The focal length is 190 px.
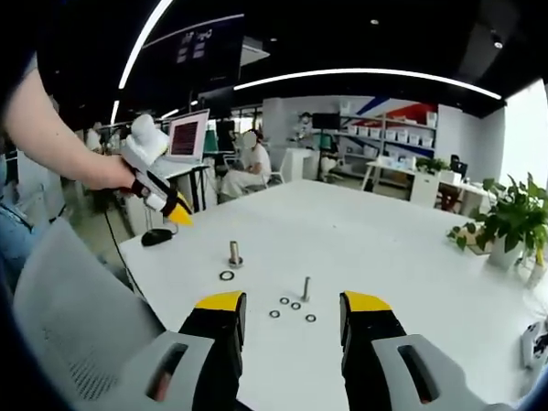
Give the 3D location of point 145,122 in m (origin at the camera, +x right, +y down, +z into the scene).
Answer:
(-0.186, -0.119, 0.214)

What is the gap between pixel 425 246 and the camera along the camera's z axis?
19.20 inches

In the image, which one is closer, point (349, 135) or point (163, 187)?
point (163, 187)

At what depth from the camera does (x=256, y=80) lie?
13.946ft

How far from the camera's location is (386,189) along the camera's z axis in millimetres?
4037

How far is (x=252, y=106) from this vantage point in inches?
249.20

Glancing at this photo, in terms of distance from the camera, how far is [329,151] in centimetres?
397.8

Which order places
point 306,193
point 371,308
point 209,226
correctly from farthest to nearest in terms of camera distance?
point 306,193 > point 209,226 > point 371,308

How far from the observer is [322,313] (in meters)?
0.306

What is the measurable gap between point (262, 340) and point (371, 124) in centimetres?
548.8

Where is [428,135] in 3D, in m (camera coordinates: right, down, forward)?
(3.855, -1.814, 3.468)

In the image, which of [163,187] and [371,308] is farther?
[163,187]

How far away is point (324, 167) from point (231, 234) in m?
3.865

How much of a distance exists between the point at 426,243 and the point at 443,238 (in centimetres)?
12.8

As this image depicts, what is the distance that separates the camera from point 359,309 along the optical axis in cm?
7.6

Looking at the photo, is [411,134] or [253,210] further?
[411,134]

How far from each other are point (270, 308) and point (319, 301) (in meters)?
0.097

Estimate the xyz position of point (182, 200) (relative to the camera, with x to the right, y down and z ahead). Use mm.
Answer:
(-173, -9, 337)

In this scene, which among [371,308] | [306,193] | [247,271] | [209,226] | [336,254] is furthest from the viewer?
[306,193]

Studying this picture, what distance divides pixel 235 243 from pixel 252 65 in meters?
4.781

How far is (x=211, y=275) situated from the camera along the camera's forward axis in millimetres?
403

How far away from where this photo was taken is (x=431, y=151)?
348.0 cm

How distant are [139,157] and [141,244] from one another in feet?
1.283
